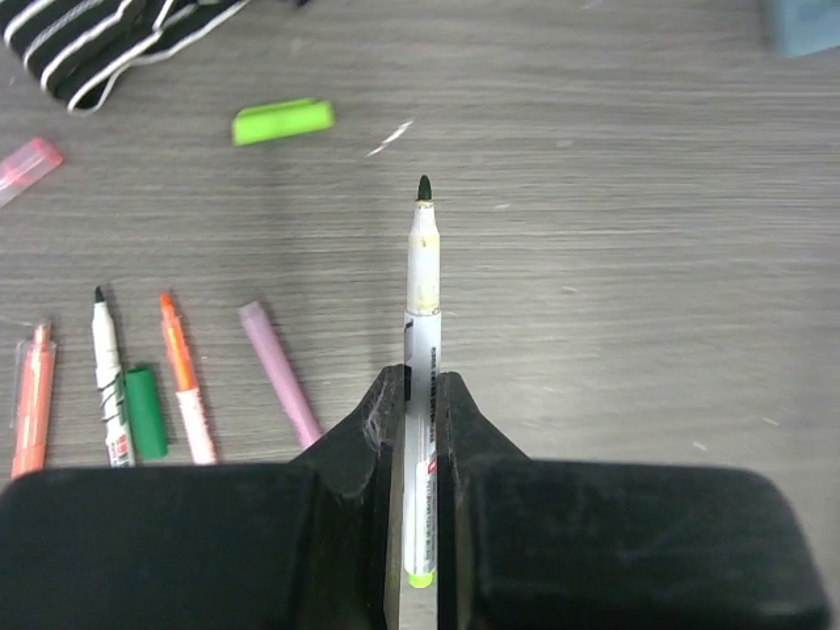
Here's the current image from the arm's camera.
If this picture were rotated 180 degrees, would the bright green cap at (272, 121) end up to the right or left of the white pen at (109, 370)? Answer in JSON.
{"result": "left"}
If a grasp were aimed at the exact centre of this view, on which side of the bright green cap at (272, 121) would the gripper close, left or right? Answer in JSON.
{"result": "right"}
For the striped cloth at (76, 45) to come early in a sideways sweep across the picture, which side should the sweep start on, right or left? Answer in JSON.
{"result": "left"}
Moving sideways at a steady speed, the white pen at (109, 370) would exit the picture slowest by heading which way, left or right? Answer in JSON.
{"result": "right"}
